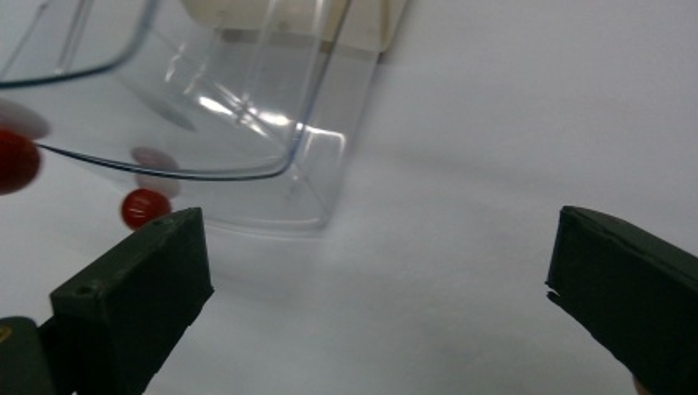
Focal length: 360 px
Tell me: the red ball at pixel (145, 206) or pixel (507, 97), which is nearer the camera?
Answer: the red ball at pixel (145, 206)
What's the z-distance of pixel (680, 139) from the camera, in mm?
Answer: 164mm
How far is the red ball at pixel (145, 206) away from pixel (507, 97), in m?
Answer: 0.177m
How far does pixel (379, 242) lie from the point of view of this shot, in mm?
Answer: 154mm
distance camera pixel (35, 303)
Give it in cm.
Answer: 15.7cm
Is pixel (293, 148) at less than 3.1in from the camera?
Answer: nope
